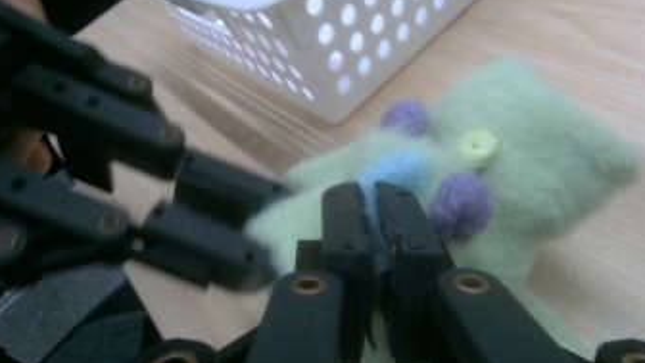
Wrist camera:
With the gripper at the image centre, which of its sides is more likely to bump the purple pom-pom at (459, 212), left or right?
right
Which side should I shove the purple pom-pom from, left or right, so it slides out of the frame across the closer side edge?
left
